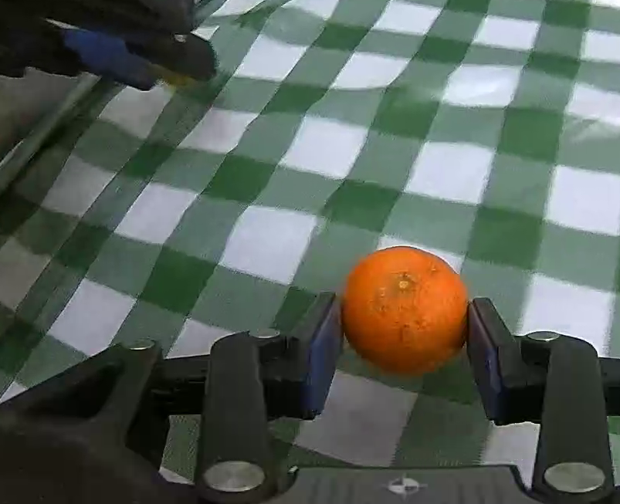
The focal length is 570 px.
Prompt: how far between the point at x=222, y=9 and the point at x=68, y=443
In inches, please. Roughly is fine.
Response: 14 inches

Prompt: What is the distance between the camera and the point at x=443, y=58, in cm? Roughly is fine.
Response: 29 centimetres

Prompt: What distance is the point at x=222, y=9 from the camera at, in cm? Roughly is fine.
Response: 37 centimetres

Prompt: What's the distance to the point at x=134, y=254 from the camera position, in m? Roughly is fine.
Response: 0.26 metres

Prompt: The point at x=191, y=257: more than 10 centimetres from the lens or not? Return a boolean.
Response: True

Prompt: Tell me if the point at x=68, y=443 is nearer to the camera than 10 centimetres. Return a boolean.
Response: True

